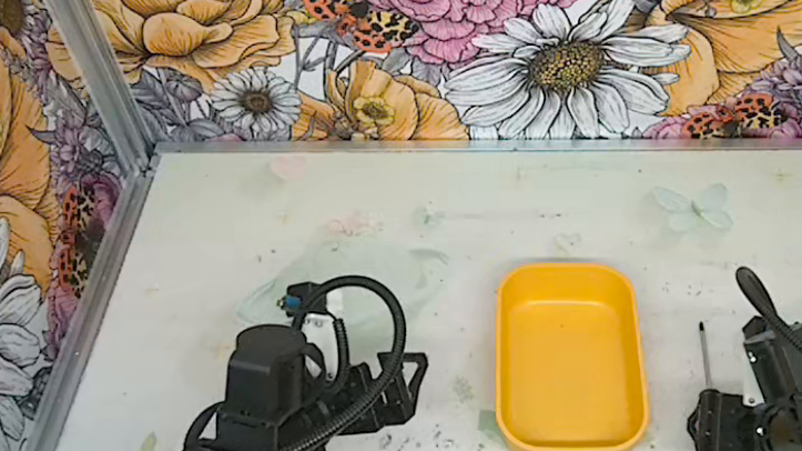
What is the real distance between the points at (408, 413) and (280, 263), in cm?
40.3
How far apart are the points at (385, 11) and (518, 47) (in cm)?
18.4
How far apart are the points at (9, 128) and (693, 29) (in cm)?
84.6
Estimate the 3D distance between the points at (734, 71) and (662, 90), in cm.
10.3
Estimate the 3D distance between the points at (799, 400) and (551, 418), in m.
0.305
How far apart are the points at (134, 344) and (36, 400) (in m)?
0.133
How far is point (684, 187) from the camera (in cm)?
119.5
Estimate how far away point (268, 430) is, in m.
0.667
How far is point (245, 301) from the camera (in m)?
1.071
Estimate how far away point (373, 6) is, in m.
1.096
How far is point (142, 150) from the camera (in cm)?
125.4
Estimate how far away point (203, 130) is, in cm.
125.9
